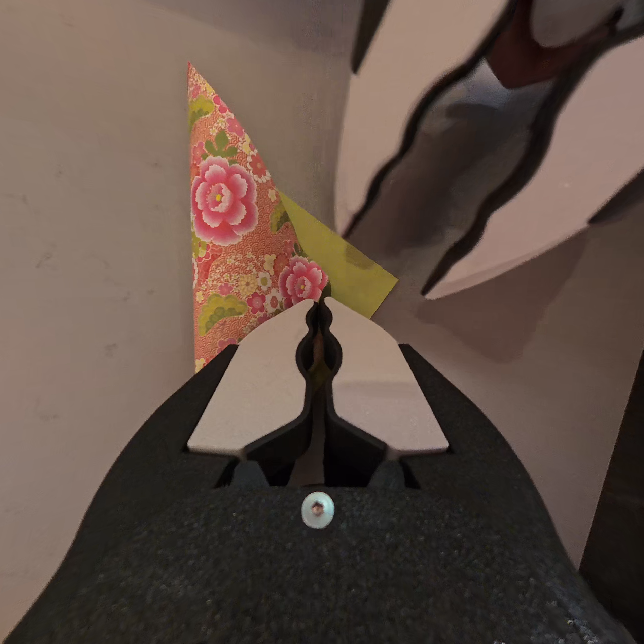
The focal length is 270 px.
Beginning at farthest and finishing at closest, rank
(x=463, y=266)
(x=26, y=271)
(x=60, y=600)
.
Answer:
(x=26, y=271)
(x=463, y=266)
(x=60, y=600)

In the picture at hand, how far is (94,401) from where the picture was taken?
141 millimetres

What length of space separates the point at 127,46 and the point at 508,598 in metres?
0.254

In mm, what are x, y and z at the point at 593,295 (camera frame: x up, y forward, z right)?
(15, 153, 153)

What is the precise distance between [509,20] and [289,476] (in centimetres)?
18.8

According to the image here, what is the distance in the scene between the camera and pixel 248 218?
0.117m

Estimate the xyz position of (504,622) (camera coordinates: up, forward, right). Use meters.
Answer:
(-0.042, 0.038, 0.025)

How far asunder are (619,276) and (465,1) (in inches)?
6.59

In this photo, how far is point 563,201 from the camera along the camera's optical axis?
79 mm

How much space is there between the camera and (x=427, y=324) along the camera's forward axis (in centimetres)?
14.9

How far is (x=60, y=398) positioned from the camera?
5.51 inches

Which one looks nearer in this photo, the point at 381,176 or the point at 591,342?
the point at 381,176

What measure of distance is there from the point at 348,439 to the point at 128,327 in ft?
0.441

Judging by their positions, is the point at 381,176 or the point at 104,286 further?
the point at 104,286

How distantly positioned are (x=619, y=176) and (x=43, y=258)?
234 mm

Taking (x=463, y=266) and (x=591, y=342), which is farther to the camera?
(x=591, y=342)

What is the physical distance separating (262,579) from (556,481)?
181mm

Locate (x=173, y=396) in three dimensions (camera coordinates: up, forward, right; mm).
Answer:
(-21, 76, -42)

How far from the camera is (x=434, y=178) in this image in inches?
5.97

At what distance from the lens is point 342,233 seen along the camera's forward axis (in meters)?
0.124

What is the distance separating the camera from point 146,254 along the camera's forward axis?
0.144 metres

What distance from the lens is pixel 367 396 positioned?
7.6cm

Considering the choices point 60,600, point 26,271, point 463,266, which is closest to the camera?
point 60,600
